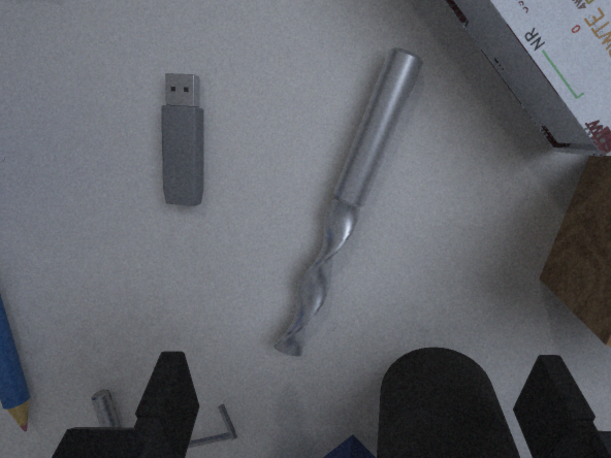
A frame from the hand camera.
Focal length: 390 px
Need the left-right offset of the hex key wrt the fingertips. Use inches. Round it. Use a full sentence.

Centering the tool tip on the hex key calls for a sideways translation of 2 in left.

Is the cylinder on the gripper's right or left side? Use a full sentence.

With the gripper as reference, the cylinder sits to the right.

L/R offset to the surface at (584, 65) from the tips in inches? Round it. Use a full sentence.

For the fingers to line up with the surface at (584, 65), the hand should shift 2 in right.

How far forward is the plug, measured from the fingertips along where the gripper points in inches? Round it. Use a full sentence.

The fingertips would come level with the plug after a forward move of 3 in.

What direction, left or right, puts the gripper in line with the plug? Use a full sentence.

Aligning the TCP with the plug requires a shift to the left.

